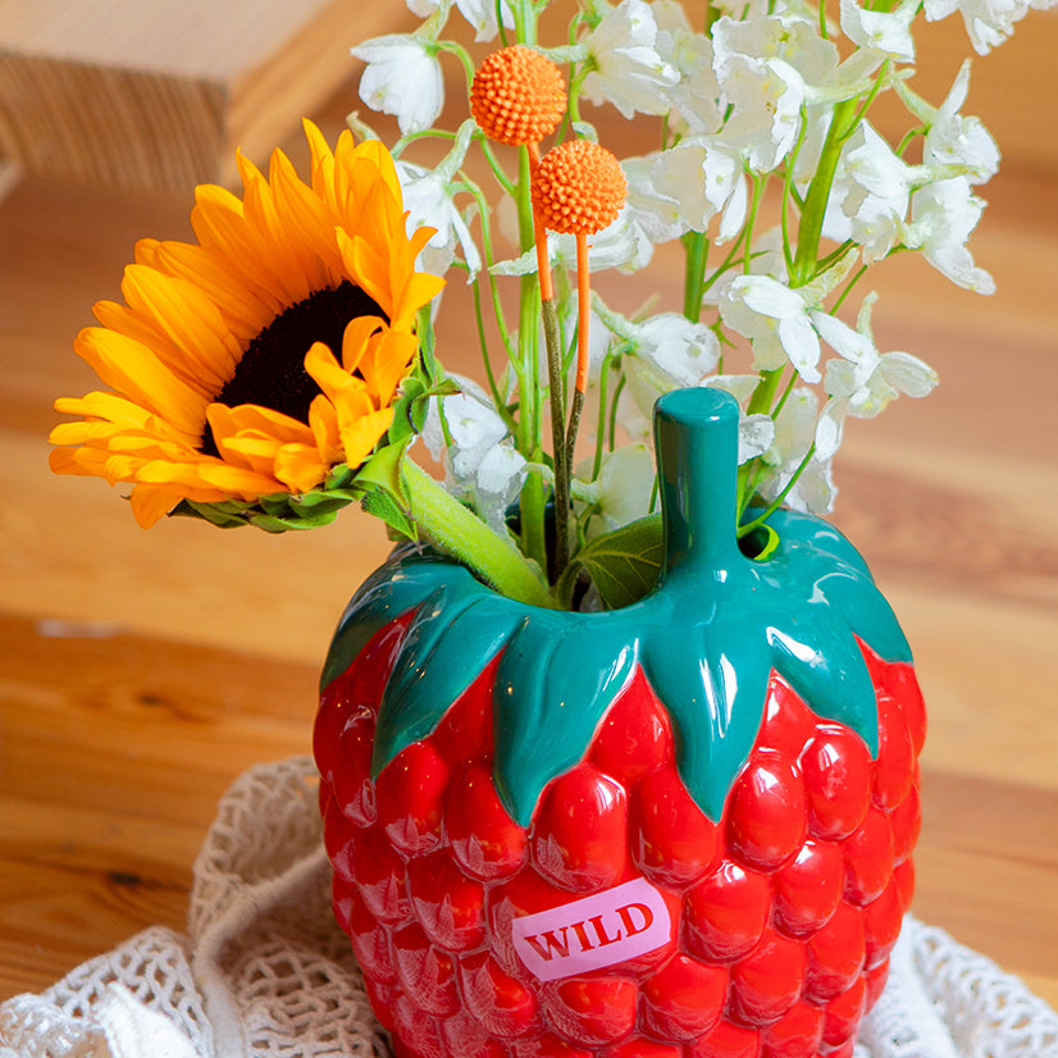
The sunflower width? In mm, please. Don't use digits.
one hundred three millimetres
How far away does the green ceramic stem at (697, 480) sit from the point where this was shot? In mm, please. Don't use digits.
seven hundred ten millimetres
how wide would u say the green leaf top of vase at (655, 632) is
In mm, please. Don't use digits.
one hundred forty-seven millimetres
How wide does the green ceramic stem at (697, 480) measure? In mm, please. Don't use digits.
twenty millimetres
Please tell me the depth of the sunflower as seen from the camera. In mm, please. Don't use digits.
seven hundred ten millimetres
